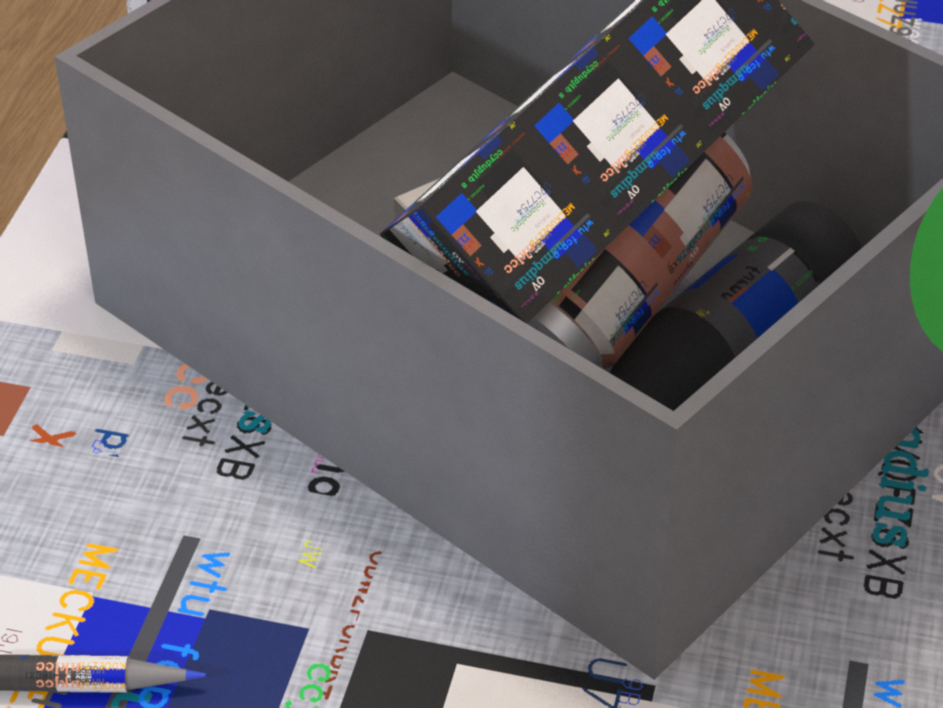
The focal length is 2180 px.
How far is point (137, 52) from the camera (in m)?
1.143
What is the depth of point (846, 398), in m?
1.054
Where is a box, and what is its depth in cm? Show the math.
Position in the image: (596, 145)
Endpoints: (544, 82), (656, 197)
Size in the image = sqrt((656 - 544)^2 + (197 - 82)^2) = 161 px
Actual size ≈ 7.5 cm
Depth = focal length * actual size / size in the image = 2180 * 7.5 / 161 = 101.6 cm
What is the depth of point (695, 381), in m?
1.108
